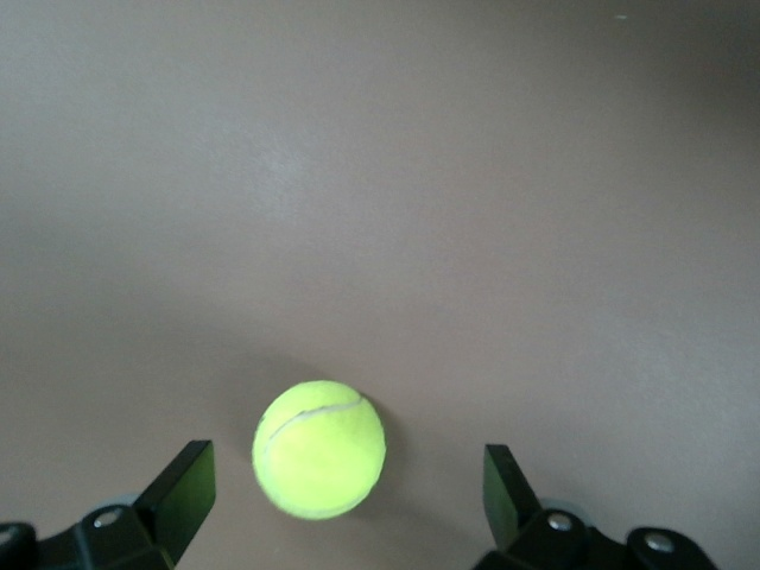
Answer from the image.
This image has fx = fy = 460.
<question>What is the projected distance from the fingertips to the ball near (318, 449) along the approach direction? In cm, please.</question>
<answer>Roughly 4.7cm ahead of the tips.</answer>
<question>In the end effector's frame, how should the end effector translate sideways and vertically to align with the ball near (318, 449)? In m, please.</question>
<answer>Go 0.018m to the left and 0.021m down.</answer>
